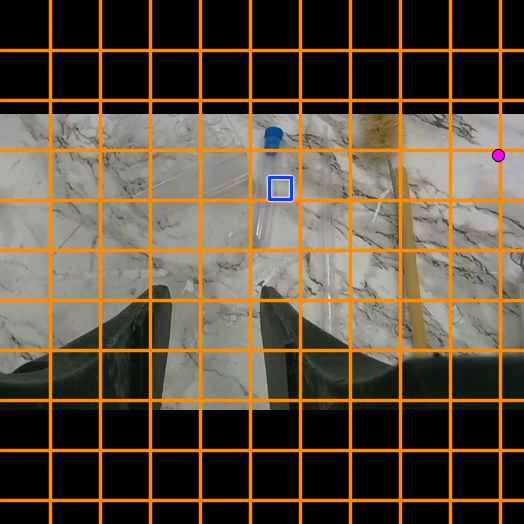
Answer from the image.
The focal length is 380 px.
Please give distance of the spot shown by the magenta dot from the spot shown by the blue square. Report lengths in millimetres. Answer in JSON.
{"result_mm": 141}
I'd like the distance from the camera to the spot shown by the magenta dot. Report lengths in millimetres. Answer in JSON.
{"result_mm": 255}
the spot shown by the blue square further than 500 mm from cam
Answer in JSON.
{"result": false}
